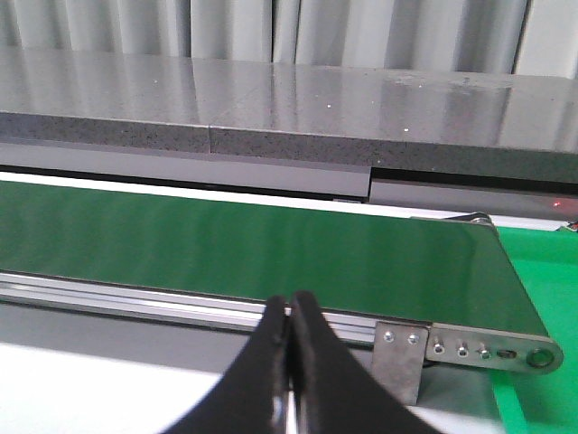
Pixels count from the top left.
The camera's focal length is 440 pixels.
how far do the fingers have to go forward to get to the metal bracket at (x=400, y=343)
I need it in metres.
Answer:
0.148 metres
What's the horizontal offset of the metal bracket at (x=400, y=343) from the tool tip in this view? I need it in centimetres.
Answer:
7.2 centimetres right
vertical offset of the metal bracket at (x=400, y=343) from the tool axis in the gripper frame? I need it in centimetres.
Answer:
11.7 centimetres down
